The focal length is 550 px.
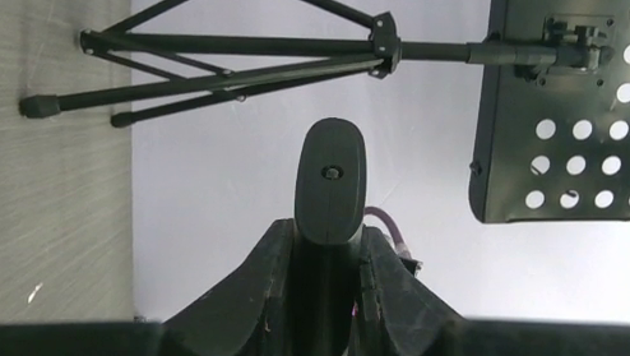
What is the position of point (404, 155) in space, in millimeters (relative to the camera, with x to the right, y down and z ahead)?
(130, -33, 788)

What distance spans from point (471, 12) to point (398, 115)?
0.585 feet

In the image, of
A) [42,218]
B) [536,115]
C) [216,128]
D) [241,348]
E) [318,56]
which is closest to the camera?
[241,348]

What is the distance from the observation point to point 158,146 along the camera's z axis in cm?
75.4

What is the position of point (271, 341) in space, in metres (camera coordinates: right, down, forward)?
(-0.006, 0.022, 0.076)

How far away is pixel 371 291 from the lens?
9.5cm

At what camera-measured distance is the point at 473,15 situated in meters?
0.769

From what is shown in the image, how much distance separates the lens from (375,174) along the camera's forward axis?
0.788 meters

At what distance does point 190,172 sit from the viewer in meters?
0.765

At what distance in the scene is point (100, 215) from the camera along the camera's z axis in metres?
0.608

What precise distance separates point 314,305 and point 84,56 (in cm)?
51.3

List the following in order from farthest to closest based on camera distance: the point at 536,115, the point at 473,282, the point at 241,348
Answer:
the point at 473,282 → the point at 536,115 → the point at 241,348

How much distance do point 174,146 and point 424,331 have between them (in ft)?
2.343

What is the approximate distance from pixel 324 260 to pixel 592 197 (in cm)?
62.5

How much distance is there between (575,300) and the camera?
833 mm

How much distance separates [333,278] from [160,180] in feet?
2.248

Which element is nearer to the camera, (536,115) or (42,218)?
(42,218)

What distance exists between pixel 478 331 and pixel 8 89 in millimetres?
444

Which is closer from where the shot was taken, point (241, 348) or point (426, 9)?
point (241, 348)

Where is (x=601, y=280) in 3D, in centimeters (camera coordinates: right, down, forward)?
(44.0, 15.7, 83.1)

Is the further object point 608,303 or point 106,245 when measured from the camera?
point 608,303

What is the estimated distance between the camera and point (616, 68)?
1.927 ft

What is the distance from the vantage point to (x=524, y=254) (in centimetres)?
81.9
